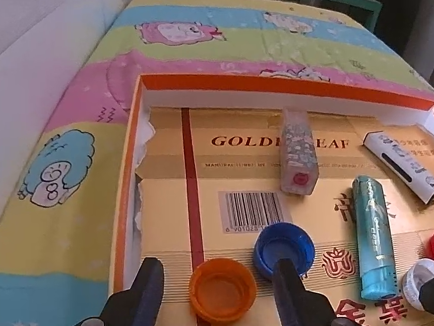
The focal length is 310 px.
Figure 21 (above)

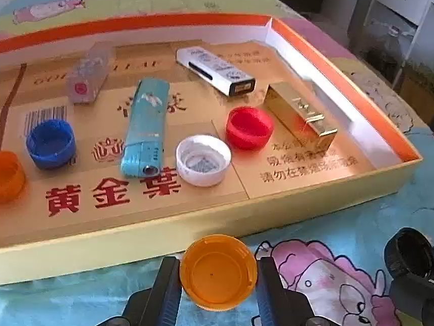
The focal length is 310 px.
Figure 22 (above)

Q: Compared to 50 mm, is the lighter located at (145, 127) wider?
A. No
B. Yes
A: A
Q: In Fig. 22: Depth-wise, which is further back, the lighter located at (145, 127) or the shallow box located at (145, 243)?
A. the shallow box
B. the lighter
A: B
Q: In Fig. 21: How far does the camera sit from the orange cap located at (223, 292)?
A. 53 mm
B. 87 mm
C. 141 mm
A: C
